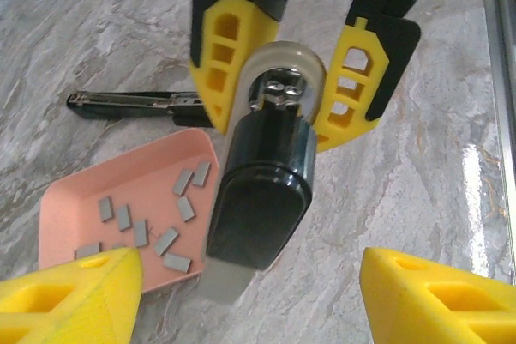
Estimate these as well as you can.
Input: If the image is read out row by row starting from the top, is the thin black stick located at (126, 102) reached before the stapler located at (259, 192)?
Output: Yes.
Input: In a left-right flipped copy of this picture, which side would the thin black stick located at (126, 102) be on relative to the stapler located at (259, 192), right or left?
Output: Right.
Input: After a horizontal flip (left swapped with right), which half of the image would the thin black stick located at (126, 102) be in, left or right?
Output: Right.
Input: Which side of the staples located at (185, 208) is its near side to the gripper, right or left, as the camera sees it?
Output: Right.
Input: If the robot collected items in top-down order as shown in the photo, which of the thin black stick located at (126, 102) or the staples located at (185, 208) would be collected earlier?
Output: The thin black stick.
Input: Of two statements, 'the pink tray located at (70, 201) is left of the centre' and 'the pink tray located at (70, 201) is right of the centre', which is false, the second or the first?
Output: The second.
